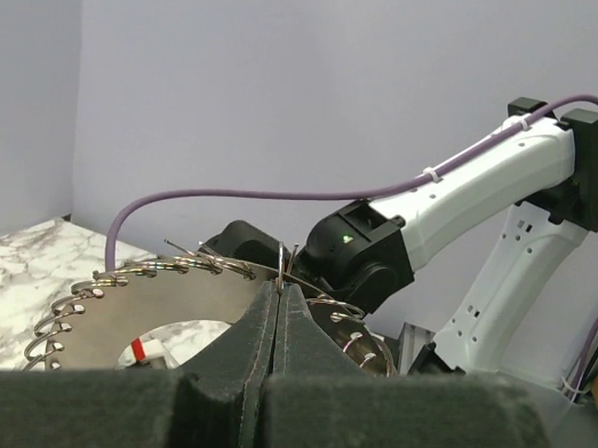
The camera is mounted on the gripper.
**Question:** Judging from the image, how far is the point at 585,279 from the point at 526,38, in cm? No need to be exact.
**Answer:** Somewhere around 39 centimeters.

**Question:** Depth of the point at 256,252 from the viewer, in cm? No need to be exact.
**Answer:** Its depth is about 32 centimeters.

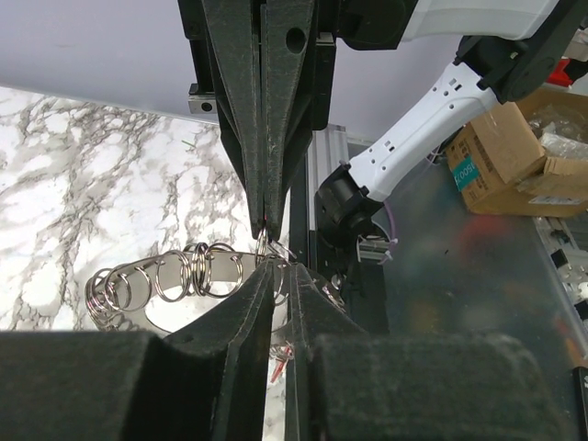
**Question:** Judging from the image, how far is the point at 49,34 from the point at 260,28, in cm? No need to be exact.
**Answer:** Somewhere around 71 centimeters.

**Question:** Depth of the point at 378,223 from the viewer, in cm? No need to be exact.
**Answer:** Its depth is about 68 centimeters.

